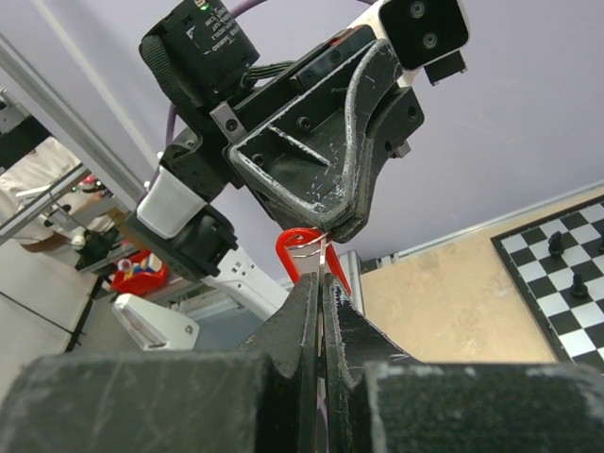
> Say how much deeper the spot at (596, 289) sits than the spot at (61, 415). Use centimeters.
56.9 centimetres
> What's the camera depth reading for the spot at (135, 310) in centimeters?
88.2 centimetres
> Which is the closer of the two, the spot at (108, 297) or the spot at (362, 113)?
The spot at (362, 113)
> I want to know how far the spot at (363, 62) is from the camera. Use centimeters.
19.8 centimetres
